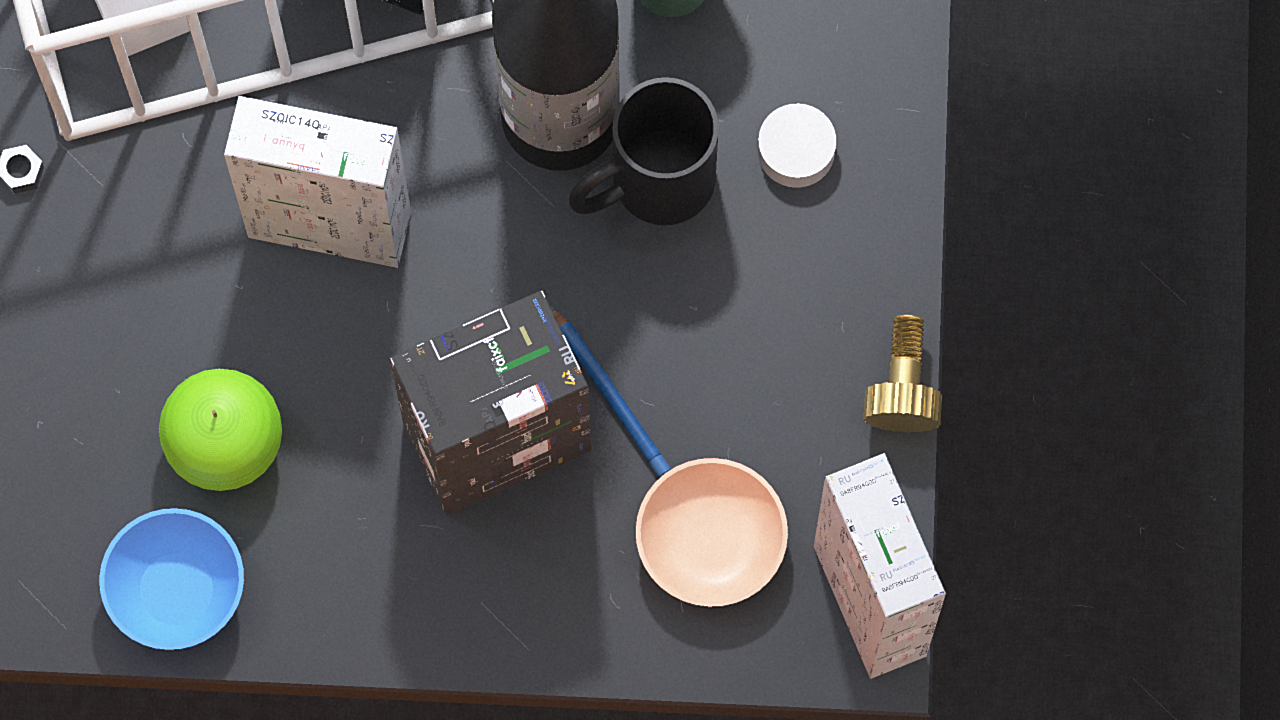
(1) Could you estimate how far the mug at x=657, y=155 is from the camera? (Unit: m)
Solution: Roughly 2.85 metres.
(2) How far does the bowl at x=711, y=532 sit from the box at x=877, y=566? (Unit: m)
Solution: Roughly 0.21 metres.
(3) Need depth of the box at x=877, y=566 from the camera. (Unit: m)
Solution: Roughly 2.59 metres.
